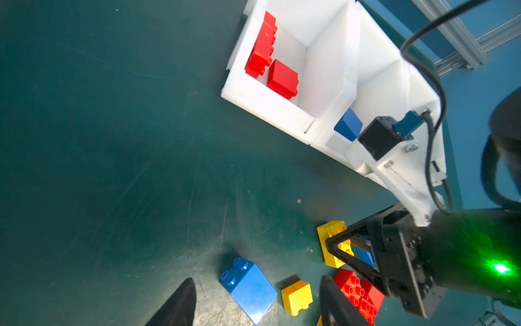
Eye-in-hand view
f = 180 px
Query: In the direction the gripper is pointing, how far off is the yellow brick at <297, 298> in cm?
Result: 5.6
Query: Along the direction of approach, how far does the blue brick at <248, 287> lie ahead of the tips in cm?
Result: 3.6
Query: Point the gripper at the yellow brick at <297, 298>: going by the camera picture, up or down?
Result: down
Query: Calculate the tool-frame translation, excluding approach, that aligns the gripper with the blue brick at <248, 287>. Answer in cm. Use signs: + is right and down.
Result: -0.8, 6.9
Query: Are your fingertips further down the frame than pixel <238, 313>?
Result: no
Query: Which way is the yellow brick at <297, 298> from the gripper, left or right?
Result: right
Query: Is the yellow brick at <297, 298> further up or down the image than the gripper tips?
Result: down
